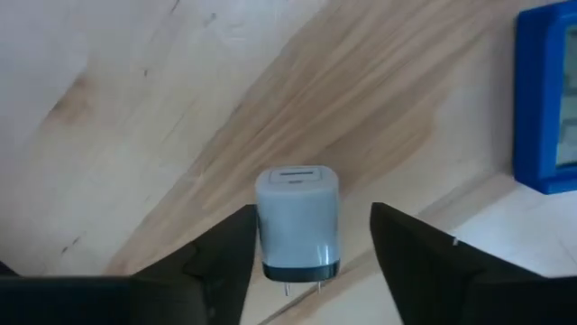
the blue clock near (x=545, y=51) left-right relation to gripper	Right.
